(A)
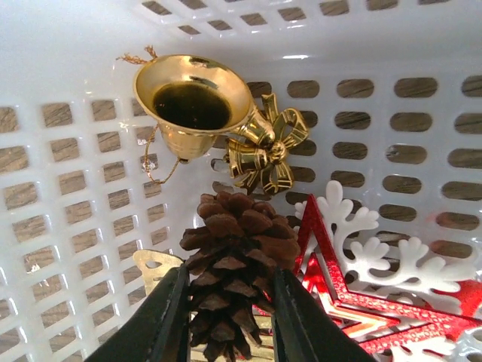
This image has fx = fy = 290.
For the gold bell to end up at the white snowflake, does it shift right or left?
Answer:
right
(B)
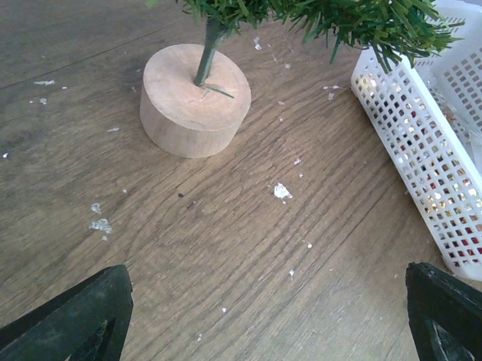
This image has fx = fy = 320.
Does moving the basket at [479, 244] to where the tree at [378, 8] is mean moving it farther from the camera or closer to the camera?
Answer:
closer
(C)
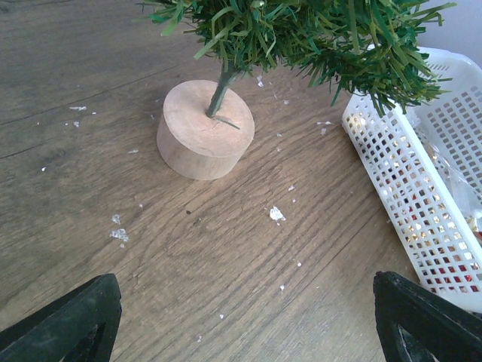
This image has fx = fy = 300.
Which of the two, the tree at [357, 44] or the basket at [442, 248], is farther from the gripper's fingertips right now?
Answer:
basket
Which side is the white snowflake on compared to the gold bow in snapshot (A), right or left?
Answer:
right
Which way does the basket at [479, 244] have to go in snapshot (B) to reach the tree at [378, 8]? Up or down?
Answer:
up
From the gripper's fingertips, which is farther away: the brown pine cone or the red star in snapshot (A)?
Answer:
red star
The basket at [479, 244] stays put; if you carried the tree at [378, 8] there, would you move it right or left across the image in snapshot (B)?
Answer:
right
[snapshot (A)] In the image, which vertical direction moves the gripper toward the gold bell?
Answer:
up
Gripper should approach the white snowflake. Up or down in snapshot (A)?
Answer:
up
